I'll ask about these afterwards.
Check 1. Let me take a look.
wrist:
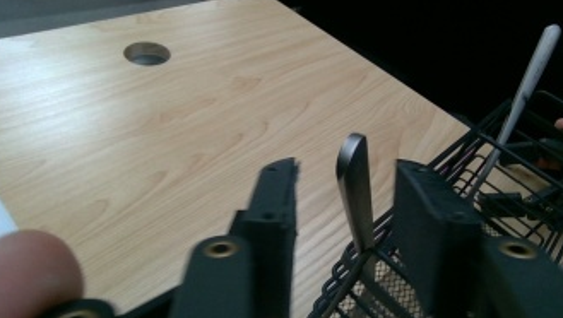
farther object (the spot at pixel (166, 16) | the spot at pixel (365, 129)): The spot at pixel (166, 16).
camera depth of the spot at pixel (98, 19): 172.5 cm.
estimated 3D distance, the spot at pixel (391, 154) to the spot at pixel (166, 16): 34.2 cm.
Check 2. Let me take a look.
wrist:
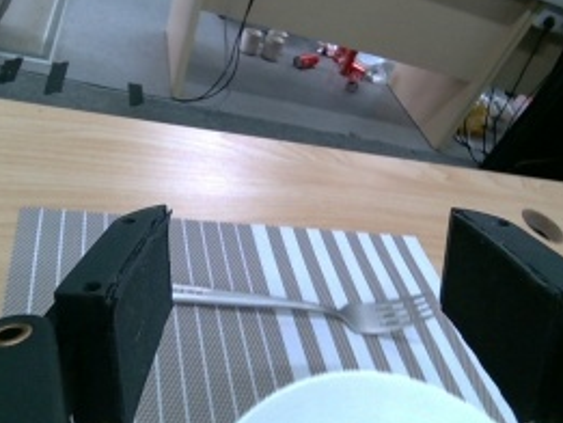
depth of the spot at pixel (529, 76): 192.4 cm.
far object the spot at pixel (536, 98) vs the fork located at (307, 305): The spot at pixel (536, 98).
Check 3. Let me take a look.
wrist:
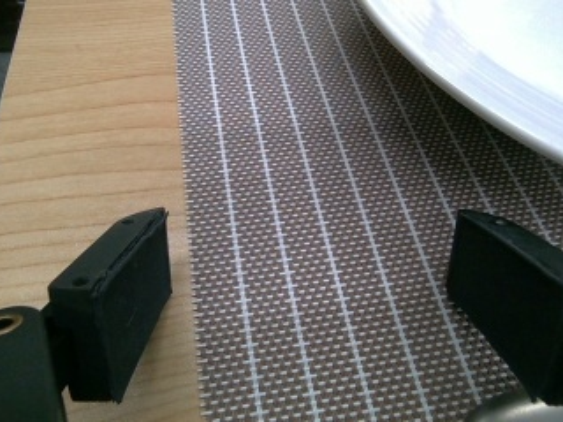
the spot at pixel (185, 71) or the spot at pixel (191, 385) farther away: The spot at pixel (185, 71).
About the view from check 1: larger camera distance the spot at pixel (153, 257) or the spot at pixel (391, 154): The spot at pixel (391, 154).
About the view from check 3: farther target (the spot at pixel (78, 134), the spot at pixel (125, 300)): The spot at pixel (78, 134).
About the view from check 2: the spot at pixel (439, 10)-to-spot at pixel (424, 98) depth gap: 56.0 cm.
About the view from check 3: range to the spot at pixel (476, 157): 12.6 cm.
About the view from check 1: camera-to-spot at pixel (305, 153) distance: 36.5 cm.
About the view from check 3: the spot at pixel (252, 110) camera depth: 13.3 cm.
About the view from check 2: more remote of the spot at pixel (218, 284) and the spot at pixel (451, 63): The spot at pixel (451, 63).
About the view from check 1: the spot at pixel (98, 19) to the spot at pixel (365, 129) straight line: 169.7 cm.
